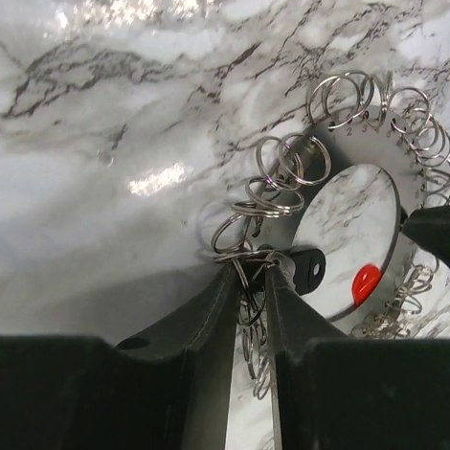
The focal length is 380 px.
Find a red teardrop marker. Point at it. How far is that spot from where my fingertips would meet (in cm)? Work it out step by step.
Where the fingertips would meet: pixel (250, 272), depth ≈ 14.9 cm
Red teardrop marker: pixel (367, 278), depth ≈ 21.9 cm
Forward = object depth - fingertip depth = 21.9 - 14.9 = 7.0 cm
Right of the fingertips ≈ 6.5 cm
Down from the fingertips ≈ 1.2 cm
Total distance = √(forward² + right² + down²) = √(7.0² + 6.5² + 1.2²) = 9.6 cm
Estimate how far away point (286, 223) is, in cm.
16.3
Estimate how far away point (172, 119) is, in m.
0.119
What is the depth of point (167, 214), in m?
0.128
